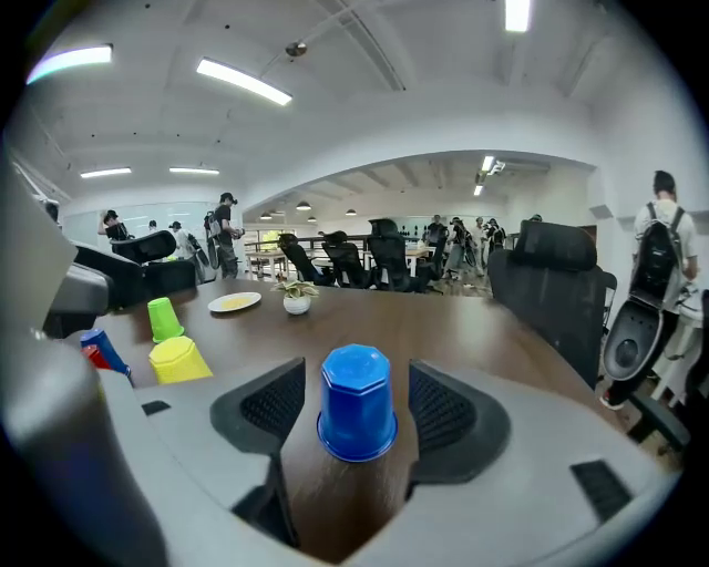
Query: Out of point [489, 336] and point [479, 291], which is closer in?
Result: point [489, 336]
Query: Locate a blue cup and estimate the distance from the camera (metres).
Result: [357, 382], 0.09 m
